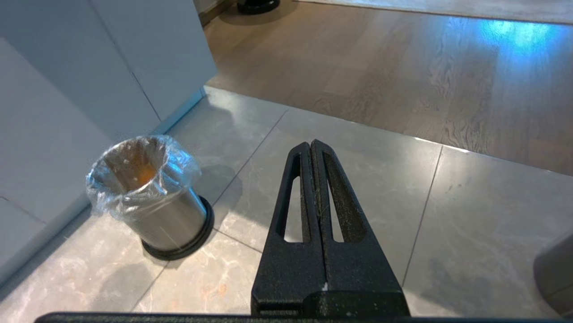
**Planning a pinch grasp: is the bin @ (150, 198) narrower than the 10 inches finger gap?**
yep

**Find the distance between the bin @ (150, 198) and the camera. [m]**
0.621 metres

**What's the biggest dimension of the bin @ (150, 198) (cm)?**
35.2 centimetres

